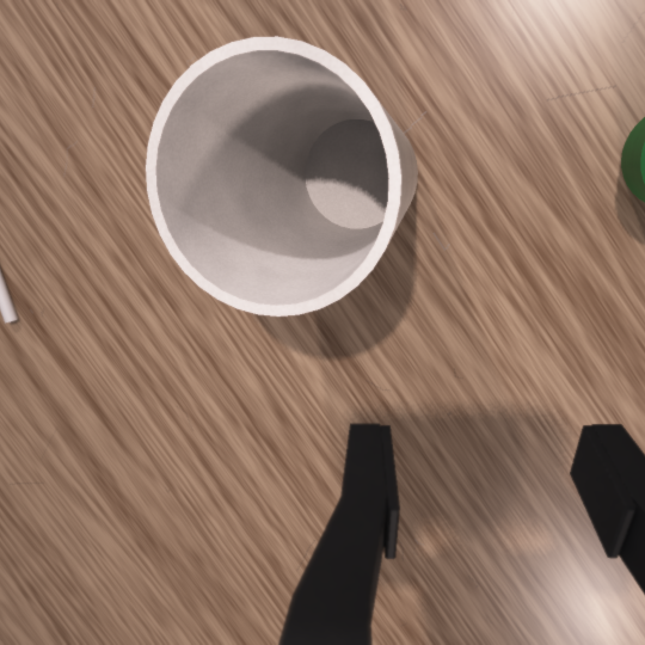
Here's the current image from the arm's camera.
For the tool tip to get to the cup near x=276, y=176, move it 5.2cm to the left, 1.8cm up and 12.7cm forward.
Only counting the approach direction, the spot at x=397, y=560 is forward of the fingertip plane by 9.3cm.
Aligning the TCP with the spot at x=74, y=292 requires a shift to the left.
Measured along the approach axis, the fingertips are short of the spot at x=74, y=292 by 16.9cm.
